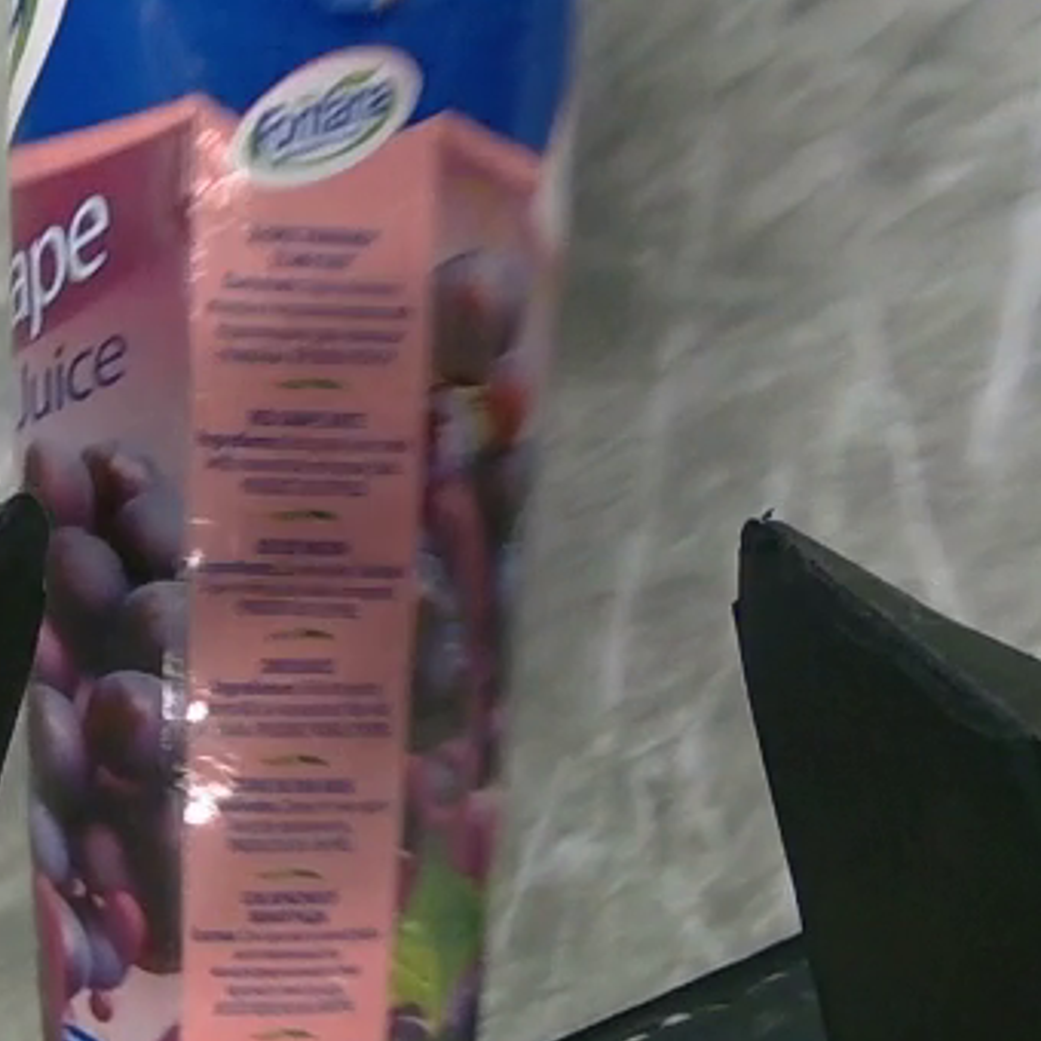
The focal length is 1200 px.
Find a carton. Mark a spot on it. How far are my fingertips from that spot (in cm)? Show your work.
Where the fingertips would meet: at (389, 539), depth ≈ 14.9 cm
Carton: at (295, 19), depth ≈ 14.4 cm
Forward = object depth - fingertip depth = 14.4 - 14.9 = -0.5 cm
Right of the fingertips ≈ -1.1 cm
Down from the fingertips ≈ -6.3 cm
Distance = √(forward² + right² + down²) = √((-0.5)² + (-1.1)² + (-6.3)²) = 6.4 cm
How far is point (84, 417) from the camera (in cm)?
15.7
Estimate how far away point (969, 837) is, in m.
0.085
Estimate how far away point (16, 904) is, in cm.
24.0
